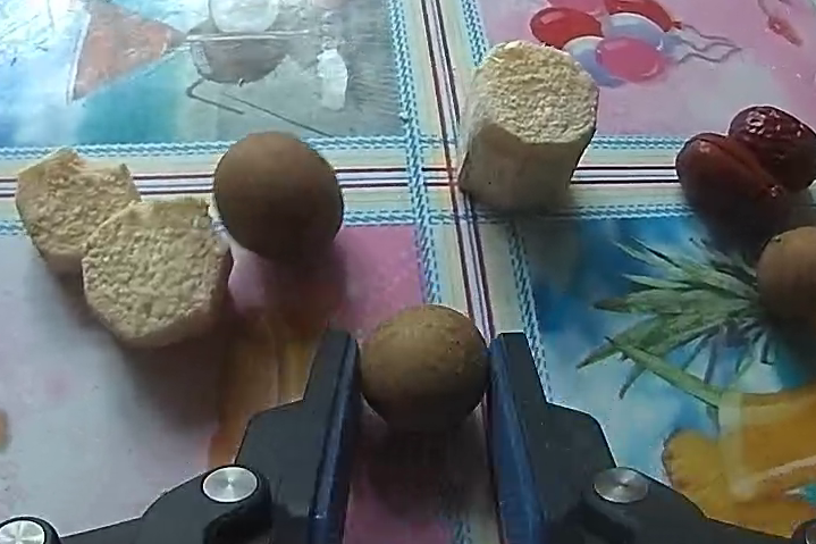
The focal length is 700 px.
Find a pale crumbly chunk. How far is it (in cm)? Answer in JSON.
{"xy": [531, 111], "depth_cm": 13.6}
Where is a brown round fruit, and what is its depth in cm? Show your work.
Pixel: (279, 203)
Opposite edges: (220, 159), (335, 235)
Size in pixels = sqrt((335 - 220)**2 + (235 - 159)**2) = 138 px
Physical size ~ 2.6 cm
Distance = focal length * physical size / size in pixels = 700 * 2.6 / 138 = 13.2 cm
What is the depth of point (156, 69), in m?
0.161
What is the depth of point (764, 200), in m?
0.151
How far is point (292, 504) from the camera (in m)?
0.077
